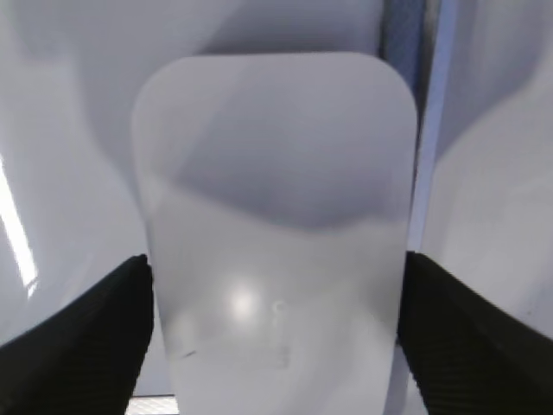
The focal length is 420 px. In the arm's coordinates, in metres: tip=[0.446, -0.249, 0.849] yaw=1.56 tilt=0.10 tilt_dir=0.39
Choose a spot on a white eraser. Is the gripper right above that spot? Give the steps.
White eraser: pixel (276, 199)
Spot straight below the gripper: (274, 280)
Offset right in the image ~ 0.000 m
Offset up in the image ~ 0.032 m
Image right, in the arm's axes = (cos(yaw), sin(yaw)) = (cos(1.56), sin(1.56)) = (0.011, 1.000)
Image up, in the arm's axes = (-sin(yaw), cos(yaw)) = (-1.000, 0.011)
Move = offset right * image right + offset up * image up = 0.000 * (0.011, 1.000) + 0.032 * (-1.000, 0.011) = (-0.032, 0.000) m
Goal = tip + move = (0.446, -0.249) + (-0.032, 0.000) = (0.414, -0.249) m
Distance to move = sqrt((-0.032)**2 + 0.000**2) = 0.032 m
Lined up (within 0.02 m)? 0.032 >= 0.02, so no
